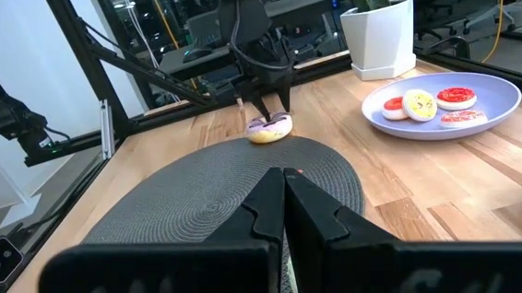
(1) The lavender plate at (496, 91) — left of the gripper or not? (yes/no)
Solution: no
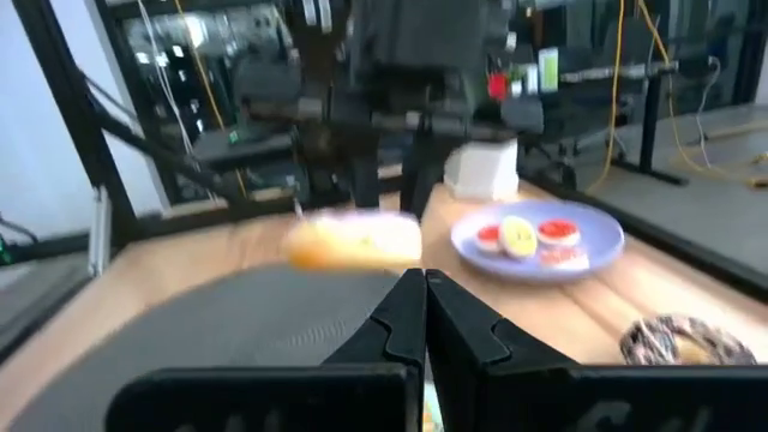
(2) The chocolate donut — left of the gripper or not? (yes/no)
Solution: no
